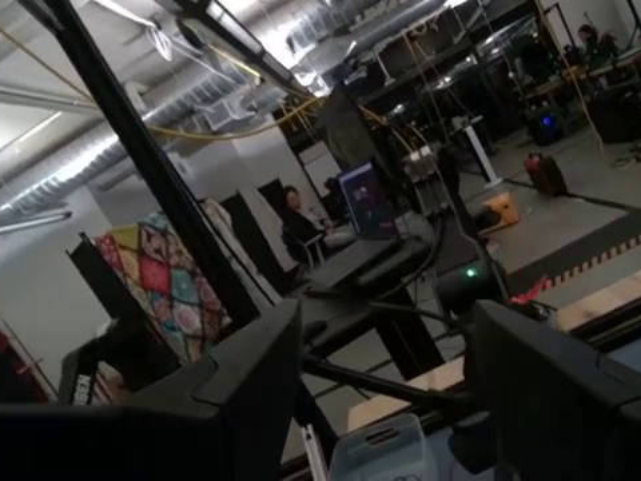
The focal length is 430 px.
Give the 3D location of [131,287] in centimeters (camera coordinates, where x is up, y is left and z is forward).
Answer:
(-36.3, 143.9, 341.3)

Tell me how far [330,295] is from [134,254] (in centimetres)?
259.3

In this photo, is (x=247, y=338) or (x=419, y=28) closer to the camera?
(x=247, y=338)

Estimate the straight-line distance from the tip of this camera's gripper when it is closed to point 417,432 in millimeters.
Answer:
608

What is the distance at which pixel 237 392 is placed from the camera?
6.3 centimetres

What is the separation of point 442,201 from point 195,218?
36.8cm

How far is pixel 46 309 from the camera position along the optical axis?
459.4cm

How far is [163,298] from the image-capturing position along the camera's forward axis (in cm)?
361.7

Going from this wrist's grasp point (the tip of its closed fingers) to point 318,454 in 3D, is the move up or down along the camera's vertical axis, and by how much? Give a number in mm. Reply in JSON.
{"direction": "down", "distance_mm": 323}

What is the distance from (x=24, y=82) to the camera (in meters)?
3.248

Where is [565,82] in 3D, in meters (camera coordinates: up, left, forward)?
(1.830, -2.829, 4.803)

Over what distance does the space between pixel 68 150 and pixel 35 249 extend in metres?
1.095

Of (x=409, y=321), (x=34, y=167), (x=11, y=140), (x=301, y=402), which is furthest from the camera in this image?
(x=34, y=167)

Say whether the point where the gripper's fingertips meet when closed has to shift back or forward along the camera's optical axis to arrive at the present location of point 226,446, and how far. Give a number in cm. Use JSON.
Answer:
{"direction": "back", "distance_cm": 4.8}

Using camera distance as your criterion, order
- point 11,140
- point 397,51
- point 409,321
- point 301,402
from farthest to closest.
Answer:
point 397,51 > point 11,140 > point 409,321 > point 301,402

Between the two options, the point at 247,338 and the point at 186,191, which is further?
the point at 186,191

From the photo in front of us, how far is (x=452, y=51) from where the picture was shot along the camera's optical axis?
5.058 metres

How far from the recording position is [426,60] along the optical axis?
5.109 meters

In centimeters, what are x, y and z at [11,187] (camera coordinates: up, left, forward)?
(54.7, 319.9, 469.7)

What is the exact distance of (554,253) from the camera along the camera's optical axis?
9.663 ft

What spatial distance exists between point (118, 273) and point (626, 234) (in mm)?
3550

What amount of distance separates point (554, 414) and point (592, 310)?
0.809 m

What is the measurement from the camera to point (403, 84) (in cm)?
520.2

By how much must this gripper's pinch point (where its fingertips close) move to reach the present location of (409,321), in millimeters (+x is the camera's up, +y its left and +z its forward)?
(-214, -240, 1132)

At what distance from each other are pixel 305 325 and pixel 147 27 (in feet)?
10.629

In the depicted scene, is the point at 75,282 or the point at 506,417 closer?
the point at 506,417

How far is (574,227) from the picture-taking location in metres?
3.124
